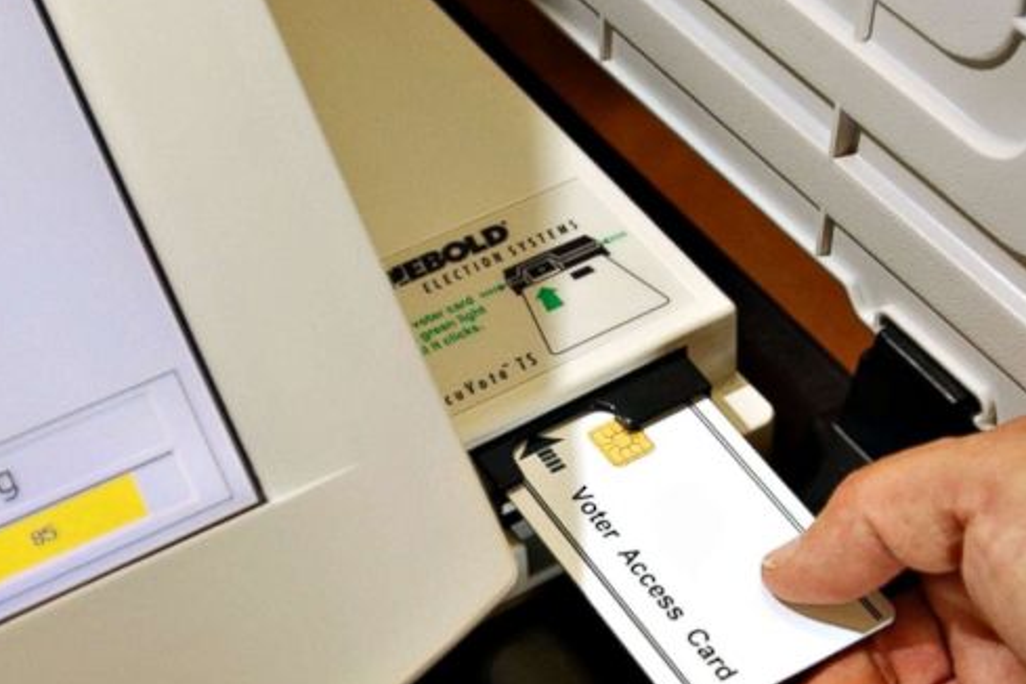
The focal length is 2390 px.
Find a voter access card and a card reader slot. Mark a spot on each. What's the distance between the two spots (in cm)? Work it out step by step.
Voter access card: at (682, 554), depth: about 50.4 cm
Card reader slot: at (605, 399), depth: about 51.8 cm
Offset across the image: about 3.7 cm
Depth offset = 51.8 - 50.4 = 1.4 cm
Straight-line distance = sqrt(offset across the image^2 + depth offset^2) = sqrt(3.7^2 + 1.4^2) = 4.0 cm
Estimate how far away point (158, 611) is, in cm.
44.8
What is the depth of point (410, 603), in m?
0.469
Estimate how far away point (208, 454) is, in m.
0.449
